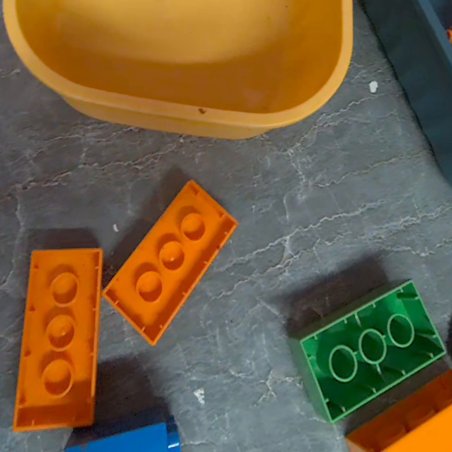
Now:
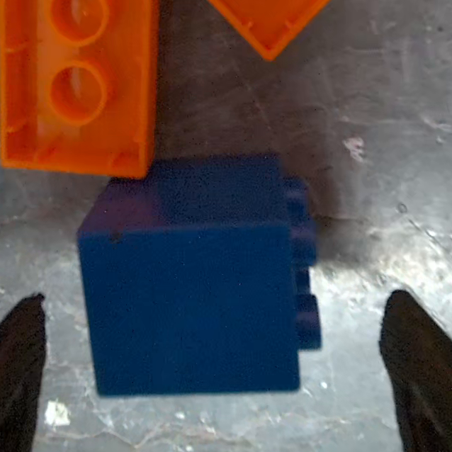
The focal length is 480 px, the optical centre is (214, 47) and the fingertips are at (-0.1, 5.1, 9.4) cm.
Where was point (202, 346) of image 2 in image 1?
out of view
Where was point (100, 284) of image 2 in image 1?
out of view
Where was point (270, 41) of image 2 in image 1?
[153, 336]
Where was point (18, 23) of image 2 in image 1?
[31, 340]
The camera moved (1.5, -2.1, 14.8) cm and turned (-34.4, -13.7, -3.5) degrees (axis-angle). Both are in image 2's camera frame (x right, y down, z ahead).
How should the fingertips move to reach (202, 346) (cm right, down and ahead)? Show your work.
Match in image 1: out of view, so can't triangulate
Estimated depth: about 8.8 cm
Right of the camera: about -0.2 cm
Down from the camera: about 5.1 cm
Offset = (right, down, depth) - fingertips = (-0.2, 5.1, 8.8) - (-0.1, 5.1, 9.4) = (-0.1, 0.0, -0.6) cm
Would the fingertips close on that exact spot? yes
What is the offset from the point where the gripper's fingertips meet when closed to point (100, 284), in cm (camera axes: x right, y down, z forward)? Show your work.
Match in image 1: out of view, so can't triangulate
Estimated depth: about 8.8 cm
Right of the camera: about -2.1 cm
Down from the camera: about 4.0 cm
Offset = (right, down, depth) - fingertips = (-2.1, 4.0, 8.8) - (-0.1, 5.1, 9.4) = (-2.0, -1.1, -0.6) cm
Would the fingertips close on that exact spot? maybe
